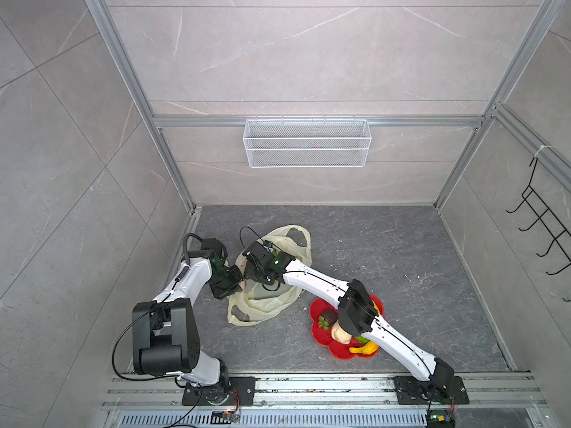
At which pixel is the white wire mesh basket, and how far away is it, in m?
(265, 147), 0.952 m
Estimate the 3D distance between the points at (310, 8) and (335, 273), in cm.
83.4
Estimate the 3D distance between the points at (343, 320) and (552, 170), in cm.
67.1
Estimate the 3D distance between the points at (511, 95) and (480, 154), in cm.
21.8
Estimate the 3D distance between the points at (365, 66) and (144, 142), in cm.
78.6
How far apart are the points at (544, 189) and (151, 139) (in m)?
1.288
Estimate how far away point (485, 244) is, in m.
0.987
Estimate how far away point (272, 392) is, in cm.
76.3
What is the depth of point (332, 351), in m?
0.785
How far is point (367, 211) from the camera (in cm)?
121.0
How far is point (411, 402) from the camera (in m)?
0.732
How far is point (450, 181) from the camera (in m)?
1.136
